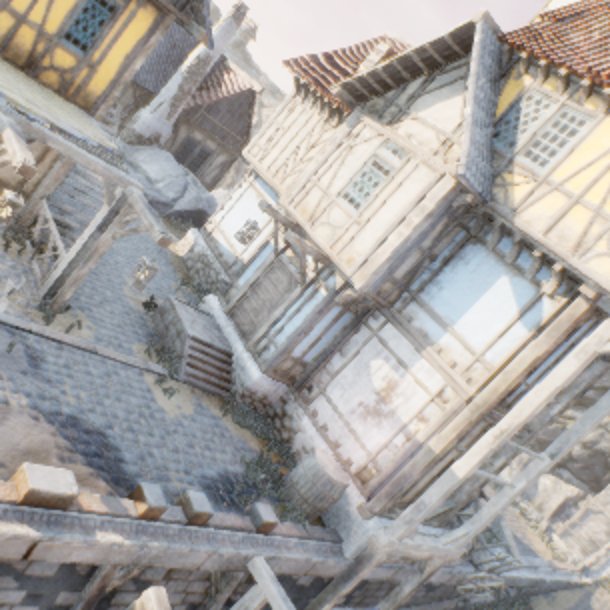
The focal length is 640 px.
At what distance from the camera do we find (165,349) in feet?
46.5

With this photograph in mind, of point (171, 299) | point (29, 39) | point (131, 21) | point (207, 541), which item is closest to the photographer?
point (207, 541)

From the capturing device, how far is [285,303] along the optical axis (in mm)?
15193

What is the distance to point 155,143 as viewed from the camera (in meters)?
25.6

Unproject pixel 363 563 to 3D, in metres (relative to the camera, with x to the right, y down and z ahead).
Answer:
(1.00, 4.90, 13.11)

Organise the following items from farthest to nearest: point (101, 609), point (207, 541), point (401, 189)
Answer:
point (401, 189) > point (207, 541) > point (101, 609)

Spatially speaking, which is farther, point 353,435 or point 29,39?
point 353,435

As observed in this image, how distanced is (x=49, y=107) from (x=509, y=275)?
31.2 ft

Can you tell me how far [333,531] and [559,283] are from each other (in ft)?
21.3

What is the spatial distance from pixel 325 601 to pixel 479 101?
10.4 m

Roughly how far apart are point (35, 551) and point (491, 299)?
9519 mm

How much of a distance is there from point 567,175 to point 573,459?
3657 centimetres

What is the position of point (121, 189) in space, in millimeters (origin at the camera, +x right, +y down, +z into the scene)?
(-3545, -2234, 11701)

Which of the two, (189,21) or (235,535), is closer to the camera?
(235,535)

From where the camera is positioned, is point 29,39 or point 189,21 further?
point 189,21

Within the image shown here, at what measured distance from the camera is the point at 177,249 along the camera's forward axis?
21.5 m

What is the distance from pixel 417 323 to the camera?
14.2 metres

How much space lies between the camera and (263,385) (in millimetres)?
14903

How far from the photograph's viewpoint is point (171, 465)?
11180 mm

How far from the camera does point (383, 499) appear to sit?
13.3 meters

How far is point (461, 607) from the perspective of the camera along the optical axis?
1933 centimetres

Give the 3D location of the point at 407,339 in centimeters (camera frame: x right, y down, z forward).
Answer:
(206, 65, 1418)

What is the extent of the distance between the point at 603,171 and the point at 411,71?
5.10 metres
